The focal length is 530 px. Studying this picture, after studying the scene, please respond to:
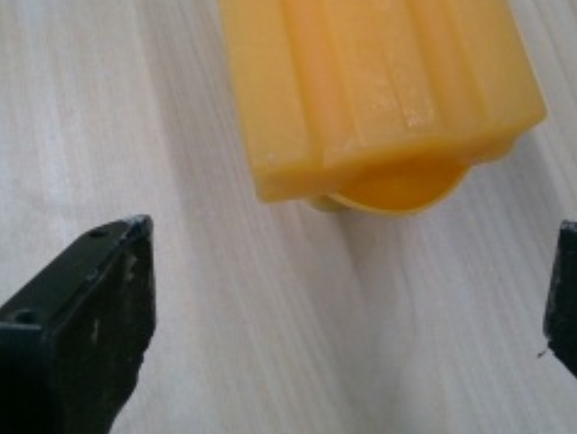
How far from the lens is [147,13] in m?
0.230

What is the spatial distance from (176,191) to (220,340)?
60mm

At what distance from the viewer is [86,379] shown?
7.2 cm

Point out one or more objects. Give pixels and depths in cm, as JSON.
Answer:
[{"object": "ridged orange toy", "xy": [368, 42], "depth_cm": 12.6}]

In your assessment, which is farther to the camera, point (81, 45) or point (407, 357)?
point (81, 45)

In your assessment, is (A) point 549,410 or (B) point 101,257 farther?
(A) point 549,410

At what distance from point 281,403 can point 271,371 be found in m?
0.011

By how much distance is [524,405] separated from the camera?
185mm

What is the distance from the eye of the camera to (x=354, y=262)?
0.652 feet

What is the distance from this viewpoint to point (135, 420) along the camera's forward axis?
18.7 cm

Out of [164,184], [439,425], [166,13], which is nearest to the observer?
[439,425]

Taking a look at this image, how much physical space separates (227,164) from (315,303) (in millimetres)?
64

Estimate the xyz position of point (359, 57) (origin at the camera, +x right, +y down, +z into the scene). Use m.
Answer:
(0.017, -0.038, 0.125)

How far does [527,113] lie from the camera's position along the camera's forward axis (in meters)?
0.123

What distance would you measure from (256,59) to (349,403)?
123mm

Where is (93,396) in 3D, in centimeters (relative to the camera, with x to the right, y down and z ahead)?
(-2.7, 2.5, 7.4)

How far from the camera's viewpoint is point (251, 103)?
4.89 inches

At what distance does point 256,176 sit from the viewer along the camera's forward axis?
0.402ft
